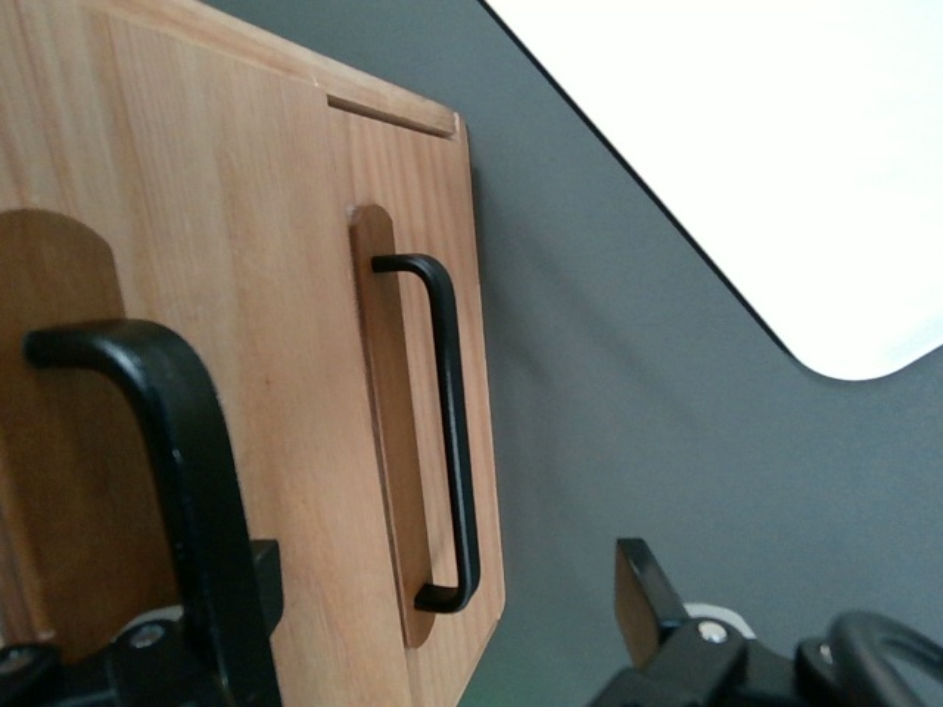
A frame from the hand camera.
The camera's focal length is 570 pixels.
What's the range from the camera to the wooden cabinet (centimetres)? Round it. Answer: 15 centimeters
